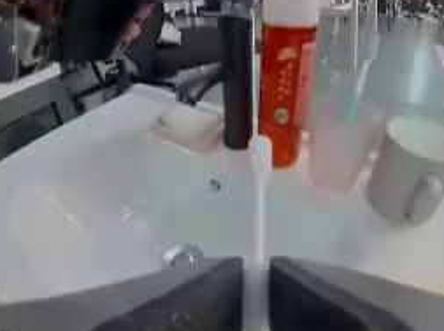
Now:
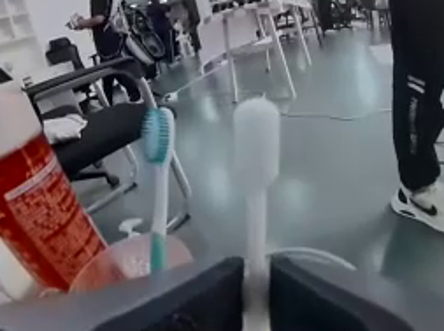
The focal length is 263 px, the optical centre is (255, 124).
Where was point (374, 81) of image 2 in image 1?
[429, 75]
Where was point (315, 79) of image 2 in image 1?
[377, 57]
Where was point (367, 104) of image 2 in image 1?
[417, 93]
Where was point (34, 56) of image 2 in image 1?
out of view
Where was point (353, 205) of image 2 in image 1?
hidden
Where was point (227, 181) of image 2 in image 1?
hidden
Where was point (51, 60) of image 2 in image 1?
out of view
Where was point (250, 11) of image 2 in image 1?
out of view
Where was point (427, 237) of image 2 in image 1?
hidden
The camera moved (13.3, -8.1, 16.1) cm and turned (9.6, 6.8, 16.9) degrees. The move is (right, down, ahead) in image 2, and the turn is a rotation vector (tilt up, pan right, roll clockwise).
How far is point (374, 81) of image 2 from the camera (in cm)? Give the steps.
Match in image 1: (429, 75)
Lens distortion: too large to triangulate
Estimated depth ≈ 204.2 cm
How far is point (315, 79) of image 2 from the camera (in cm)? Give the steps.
Match in image 1: (377, 57)
Lens distortion: too large to triangulate
Estimated depth ≈ 243.4 cm
